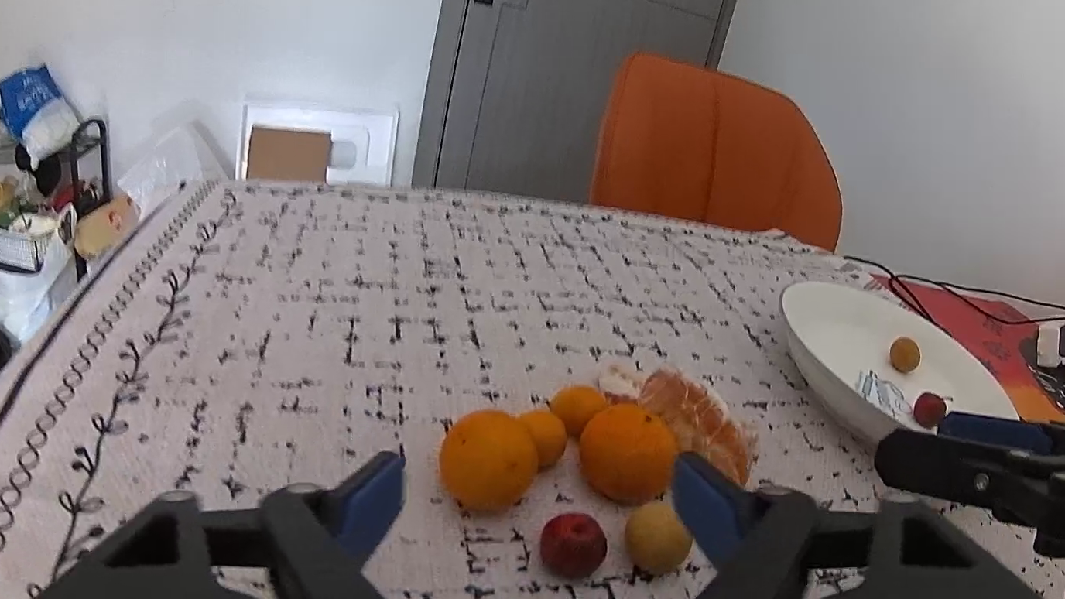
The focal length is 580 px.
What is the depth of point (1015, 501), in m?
0.113
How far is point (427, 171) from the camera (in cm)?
167.6
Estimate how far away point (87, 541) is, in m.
0.146
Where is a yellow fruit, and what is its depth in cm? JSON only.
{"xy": [658, 538], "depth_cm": 20.0}
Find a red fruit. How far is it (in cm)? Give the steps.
Position in the image: (573, 544)
Edge pixels: (539, 546), (607, 546)
Span in the image = 607 − 539 = 68 px
Real span ≈ 2.4 cm
Depth = focal length × real span / span in the image = 580 × 2.4 / 68 = 20.5 cm
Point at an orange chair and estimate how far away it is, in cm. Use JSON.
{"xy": [710, 149], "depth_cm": 85.1}
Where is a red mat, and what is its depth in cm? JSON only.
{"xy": [966, 312], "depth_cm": 62.1}
